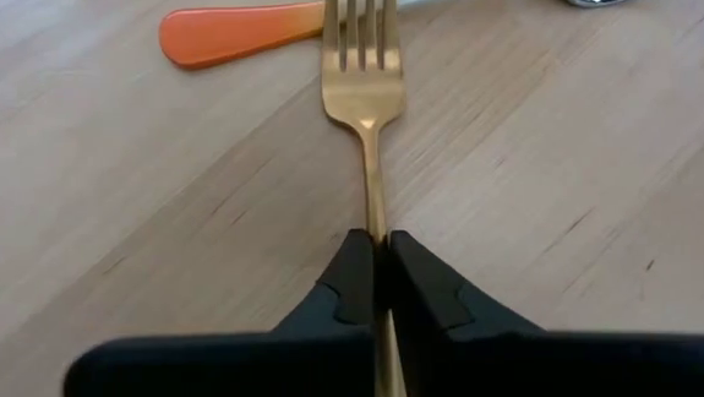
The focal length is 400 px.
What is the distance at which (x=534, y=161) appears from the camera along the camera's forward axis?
114 mm

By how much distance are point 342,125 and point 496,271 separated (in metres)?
0.06

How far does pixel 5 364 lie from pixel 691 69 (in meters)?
0.20

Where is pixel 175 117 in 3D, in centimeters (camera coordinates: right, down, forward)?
(-4.7, -2.2, 10.3)

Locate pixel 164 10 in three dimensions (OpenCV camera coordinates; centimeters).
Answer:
(-5.1, -5.2, 10.6)

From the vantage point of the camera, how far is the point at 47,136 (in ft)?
0.33

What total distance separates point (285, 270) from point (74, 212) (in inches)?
2.21

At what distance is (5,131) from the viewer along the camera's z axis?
98 millimetres

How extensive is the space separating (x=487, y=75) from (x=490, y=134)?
0.056 ft

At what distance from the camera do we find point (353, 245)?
97mm

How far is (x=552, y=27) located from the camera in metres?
0.12

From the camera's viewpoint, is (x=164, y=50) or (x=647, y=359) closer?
(x=647, y=359)

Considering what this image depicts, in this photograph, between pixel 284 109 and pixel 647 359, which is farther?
pixel 284 109

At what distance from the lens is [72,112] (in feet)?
0.33

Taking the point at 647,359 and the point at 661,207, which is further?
the point at 661,207

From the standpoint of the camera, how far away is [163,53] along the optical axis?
10.5 cm

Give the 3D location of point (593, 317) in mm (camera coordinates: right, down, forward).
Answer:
(66, 33, 112)

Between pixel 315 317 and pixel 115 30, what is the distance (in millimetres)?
96

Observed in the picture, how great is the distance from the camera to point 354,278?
0.256ft

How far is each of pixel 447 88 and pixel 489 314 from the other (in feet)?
0.22

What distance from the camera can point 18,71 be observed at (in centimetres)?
10.0
